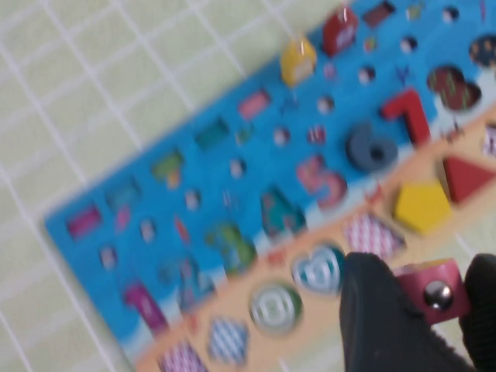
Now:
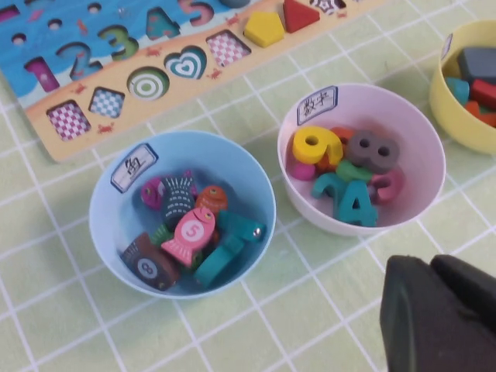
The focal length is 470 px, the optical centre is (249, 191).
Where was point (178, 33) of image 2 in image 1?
[304, 223]
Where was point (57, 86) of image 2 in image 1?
[166, 323]
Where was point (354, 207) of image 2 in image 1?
out of view
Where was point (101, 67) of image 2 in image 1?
[214, 289]
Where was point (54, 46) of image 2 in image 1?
[153, 264]
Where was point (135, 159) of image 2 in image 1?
out of view
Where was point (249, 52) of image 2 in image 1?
[402, 244]
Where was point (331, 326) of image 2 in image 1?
out of view
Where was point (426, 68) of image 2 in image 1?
out of view
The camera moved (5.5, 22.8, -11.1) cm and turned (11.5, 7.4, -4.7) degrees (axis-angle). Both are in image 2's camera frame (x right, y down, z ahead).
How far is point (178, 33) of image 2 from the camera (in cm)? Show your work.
In image 1: (304, 223)
Lens distortion: small
With the camera's turn undone = (304, 223) rotated by (-11.5, -7.4, 4.7) degrees = (237, 322)
Parallax in y = 322 - 33 = 289 px
Pixels from centre = 322 - 191 = 131 px
Depth = (focal length · move down - pixels from centre · move ahead) / parallax = (470 · 22.8 - 131 · (-11.1)) / 289 = (10716 - (-1454.1)) / 289 = 12170.1 / 289 = 42.1 cm
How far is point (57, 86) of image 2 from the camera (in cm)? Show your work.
In image 1: (166, 323)
Lens distortion: small
With the camera's turn undone = (166, 323) rotated by (-11.5, -7.4, 4.7) degrees = (76, 428)
Parallax in y = 428 - 86 = 342 px
Pixels from centre = 428 - 191 = 237 px
Depth = (focal length · move down - pixels from centre · move ahead) / parallax = (470 · 22.8 - 237 · (-11.1)) / 342 = (10716 - (-2630.7)) / 342 = 13346.7 / 342 = 39.0 cm
